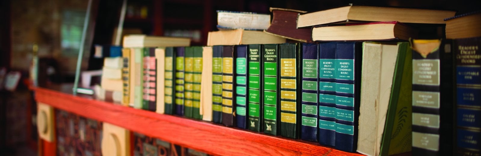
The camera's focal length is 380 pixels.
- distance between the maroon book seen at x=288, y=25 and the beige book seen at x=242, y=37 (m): 0.098
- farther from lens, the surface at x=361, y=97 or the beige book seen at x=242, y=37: beige book seen at x=242, y=37
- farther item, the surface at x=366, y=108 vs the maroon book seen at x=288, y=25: maroon book seen at x=288, y=25
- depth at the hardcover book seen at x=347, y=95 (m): 0.596
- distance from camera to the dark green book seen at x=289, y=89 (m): 0.673
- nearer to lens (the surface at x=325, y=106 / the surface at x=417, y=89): surface at x=417, y=89
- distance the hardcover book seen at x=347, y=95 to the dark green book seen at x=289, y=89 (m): 0.112
